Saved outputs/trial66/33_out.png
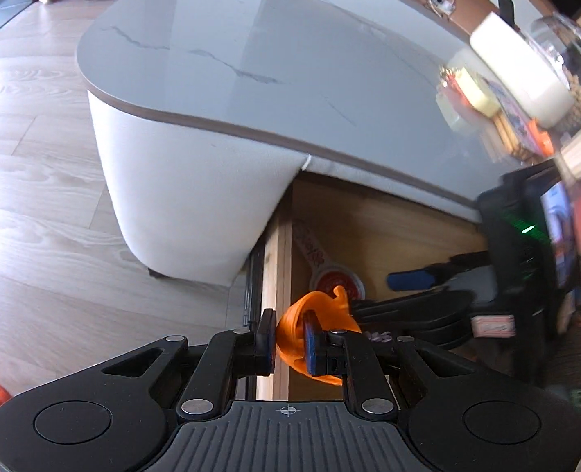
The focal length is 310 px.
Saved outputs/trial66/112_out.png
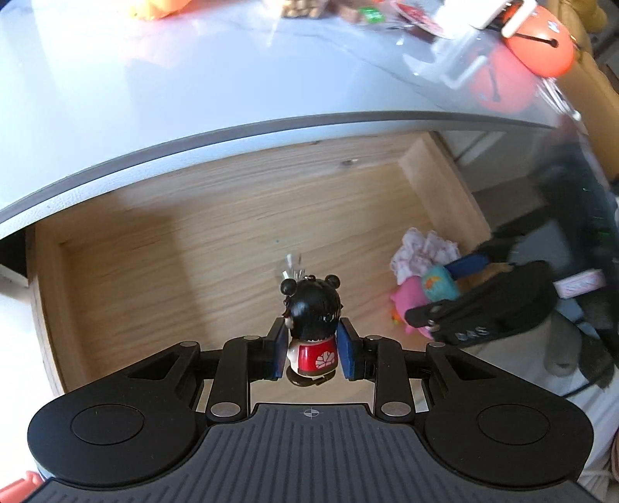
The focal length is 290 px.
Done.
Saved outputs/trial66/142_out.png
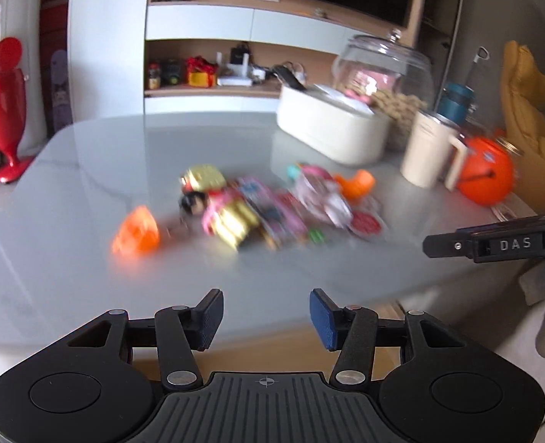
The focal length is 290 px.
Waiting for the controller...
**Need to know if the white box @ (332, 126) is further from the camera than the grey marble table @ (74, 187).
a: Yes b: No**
a

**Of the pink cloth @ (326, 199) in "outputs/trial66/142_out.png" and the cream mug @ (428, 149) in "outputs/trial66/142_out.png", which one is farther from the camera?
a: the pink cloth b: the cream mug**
b

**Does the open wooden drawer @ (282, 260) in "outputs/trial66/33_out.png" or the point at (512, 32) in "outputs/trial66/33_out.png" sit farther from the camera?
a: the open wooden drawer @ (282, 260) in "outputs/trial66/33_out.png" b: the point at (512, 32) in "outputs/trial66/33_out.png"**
b

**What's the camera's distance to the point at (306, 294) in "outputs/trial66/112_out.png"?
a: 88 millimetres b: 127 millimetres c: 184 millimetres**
b

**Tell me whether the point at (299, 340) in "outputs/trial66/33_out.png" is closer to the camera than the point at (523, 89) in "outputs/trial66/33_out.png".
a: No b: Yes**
b

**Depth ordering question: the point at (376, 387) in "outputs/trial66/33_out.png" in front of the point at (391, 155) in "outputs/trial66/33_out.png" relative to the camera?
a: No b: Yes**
b

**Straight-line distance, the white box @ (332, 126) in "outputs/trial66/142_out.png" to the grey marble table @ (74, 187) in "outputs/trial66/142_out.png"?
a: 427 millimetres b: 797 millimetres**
a

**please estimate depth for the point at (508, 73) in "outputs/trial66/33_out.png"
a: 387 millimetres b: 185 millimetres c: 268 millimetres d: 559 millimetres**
a

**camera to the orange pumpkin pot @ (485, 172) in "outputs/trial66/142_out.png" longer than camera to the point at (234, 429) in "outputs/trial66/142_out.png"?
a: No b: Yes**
b

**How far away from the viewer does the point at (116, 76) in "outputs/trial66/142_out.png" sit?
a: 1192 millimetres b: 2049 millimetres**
a

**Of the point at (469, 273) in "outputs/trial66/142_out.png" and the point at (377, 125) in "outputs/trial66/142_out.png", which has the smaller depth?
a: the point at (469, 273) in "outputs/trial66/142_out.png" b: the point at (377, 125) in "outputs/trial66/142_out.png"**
a

